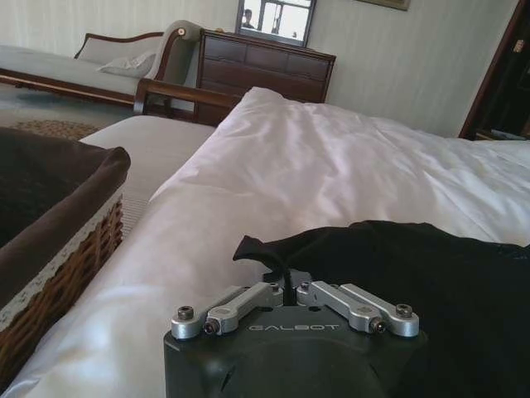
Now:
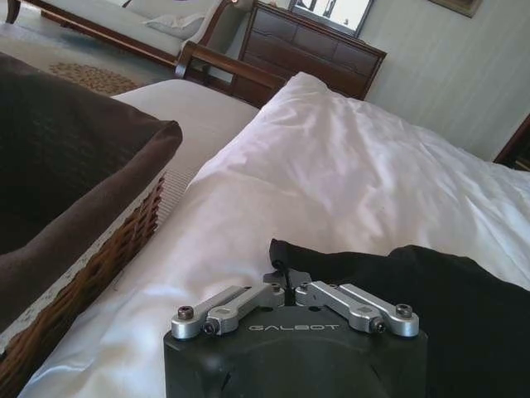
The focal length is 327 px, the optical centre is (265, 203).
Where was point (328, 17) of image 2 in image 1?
[276, 34]
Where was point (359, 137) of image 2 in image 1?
[316, 135]
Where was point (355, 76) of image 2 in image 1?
[311, 83]
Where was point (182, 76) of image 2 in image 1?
[142, 112]
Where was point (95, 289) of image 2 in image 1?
[63, 316]
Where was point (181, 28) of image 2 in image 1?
[135, 68]
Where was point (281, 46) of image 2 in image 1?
[234, 67]
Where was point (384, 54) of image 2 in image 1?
[334, 57]
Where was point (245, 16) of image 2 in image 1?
[195, 46]
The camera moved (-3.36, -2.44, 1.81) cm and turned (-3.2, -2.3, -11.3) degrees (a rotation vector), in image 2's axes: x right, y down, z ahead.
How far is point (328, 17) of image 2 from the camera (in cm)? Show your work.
Match in image 1: (276, 34)
Lens distortion: small
Corrected for the turn = (276, 34) rotated by (3.2, 2.3, 11.3) degrees = (326, 16)
Disparity in x = 326 - 328 = -2 px, too small to triangulate
Depth ~ 286.8 cm
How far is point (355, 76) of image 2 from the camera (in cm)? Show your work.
Match in image 1: (311, 83)
Lens distortion: small
Corrected for the turn = (311, 83) rotated by (3.2, 2.3, 11.3) degrees = (351, 74)
Disparity in x = 351 - 355 = -4 px, too small to triangulate
Depth ~ 268.1 cm
